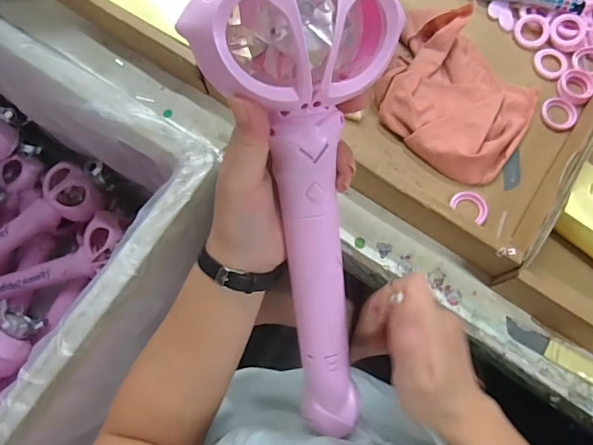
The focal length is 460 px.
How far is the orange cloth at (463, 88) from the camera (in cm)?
47.3
